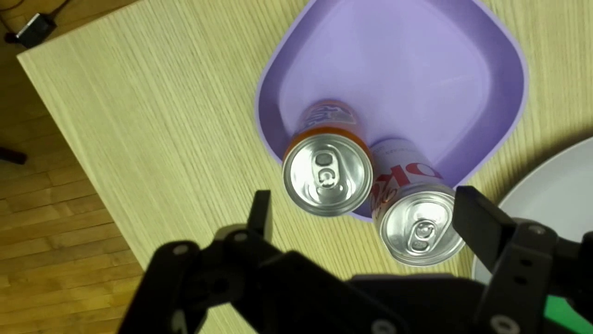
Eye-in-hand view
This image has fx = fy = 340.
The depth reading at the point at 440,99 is eleven inches.
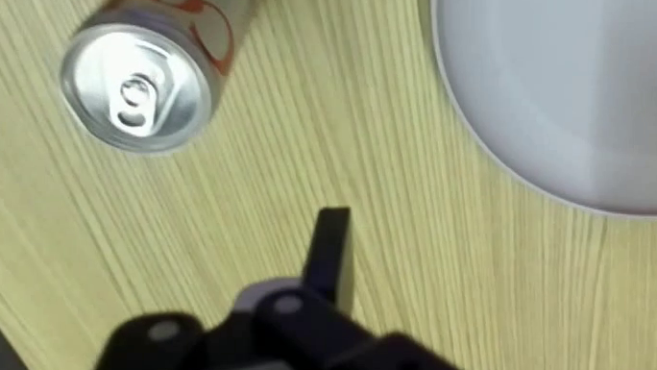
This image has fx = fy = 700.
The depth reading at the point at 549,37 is thirteen inches.
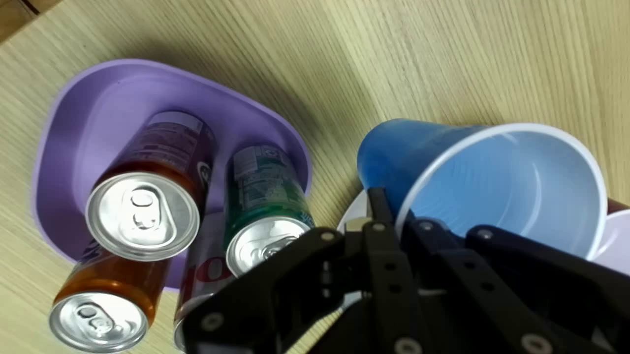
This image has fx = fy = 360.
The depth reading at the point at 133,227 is seven inches.
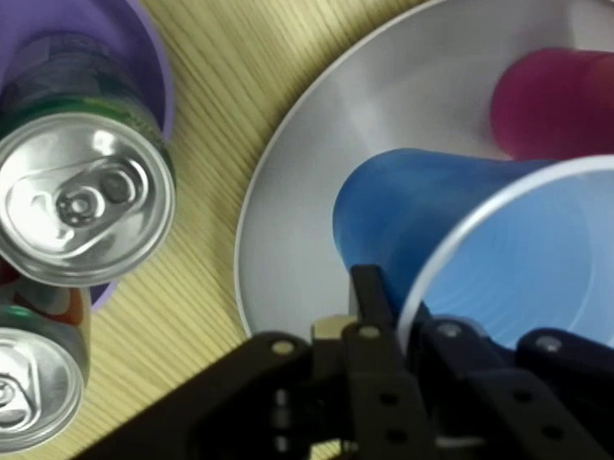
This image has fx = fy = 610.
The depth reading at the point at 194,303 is thirteen inches.
